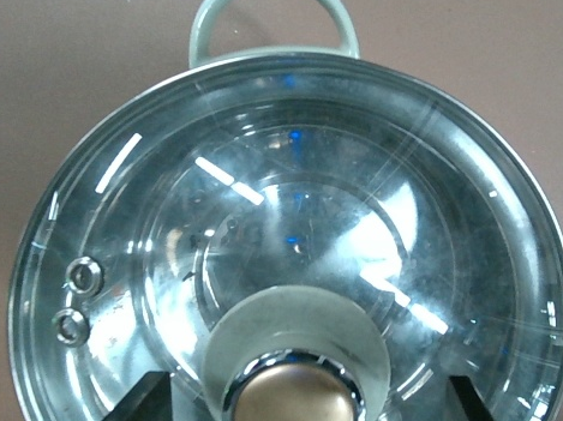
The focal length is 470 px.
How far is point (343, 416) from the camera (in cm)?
14.1
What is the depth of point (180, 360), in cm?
19.9
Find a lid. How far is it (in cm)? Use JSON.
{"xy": [310, 209], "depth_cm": 19.3}
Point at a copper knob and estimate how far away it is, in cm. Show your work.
Location: (295, 408)
Edges: (232, 416), (357, 416)
Apparent size = 357 - 232 = 125 px
Real size ≈ 3.8 cm
Depth = focal length * real size / apparent size = 470 * 3.8 / 125 = 14.3 cm
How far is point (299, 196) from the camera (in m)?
0.193
